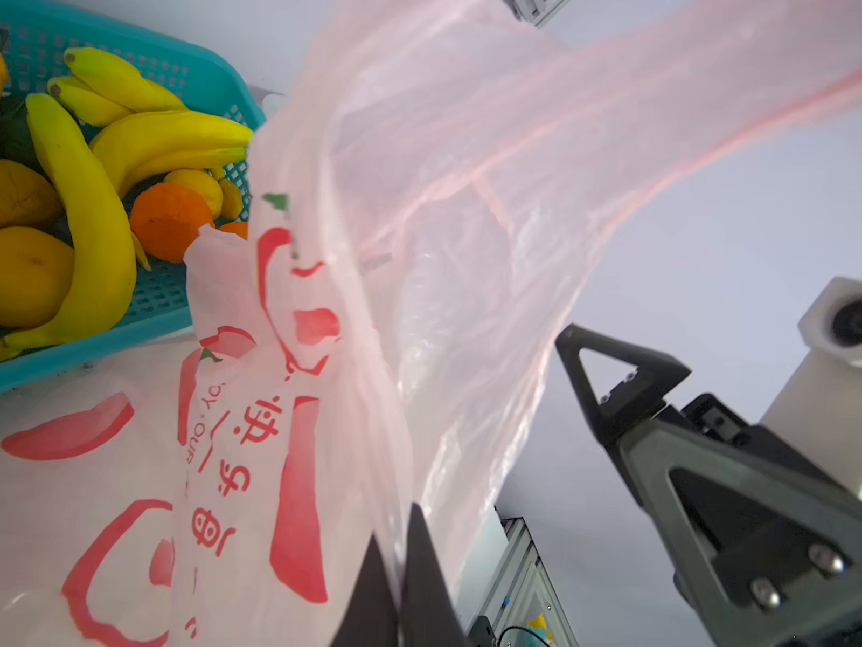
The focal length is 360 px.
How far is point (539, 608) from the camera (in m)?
0.64
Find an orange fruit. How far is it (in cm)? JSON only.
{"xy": [170, 214], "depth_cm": 32.9}
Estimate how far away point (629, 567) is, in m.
0.61
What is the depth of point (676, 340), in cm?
53.2
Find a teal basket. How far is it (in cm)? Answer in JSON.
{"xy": [33, 28], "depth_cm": 27.9}
